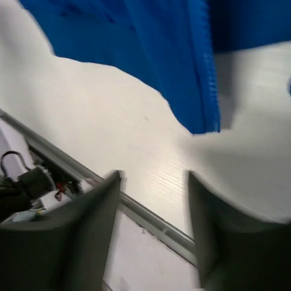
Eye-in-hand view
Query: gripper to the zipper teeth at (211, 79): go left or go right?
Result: right
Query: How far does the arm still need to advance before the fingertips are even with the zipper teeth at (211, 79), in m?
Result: 0.032 m
